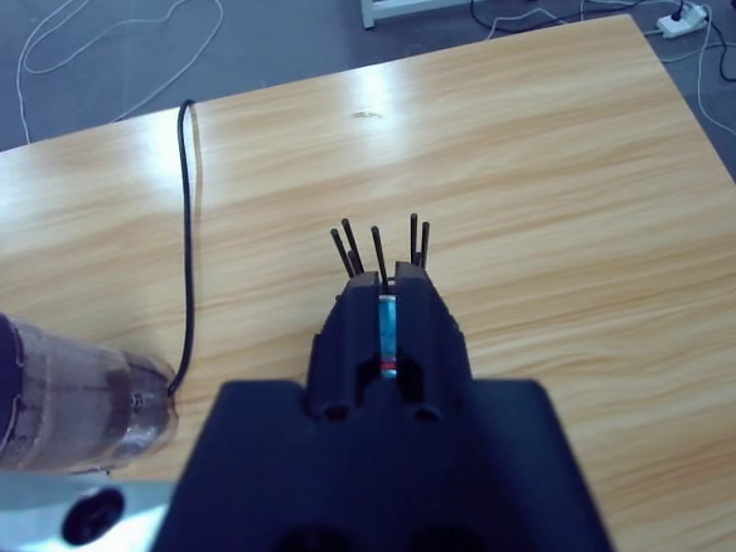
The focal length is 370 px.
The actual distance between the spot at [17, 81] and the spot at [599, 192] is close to 2329 mm.
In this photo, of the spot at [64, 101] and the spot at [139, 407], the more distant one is the spot at [64, 101].
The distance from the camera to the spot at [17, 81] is 1670 mm.
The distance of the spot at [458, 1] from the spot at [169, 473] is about 1885 mm.
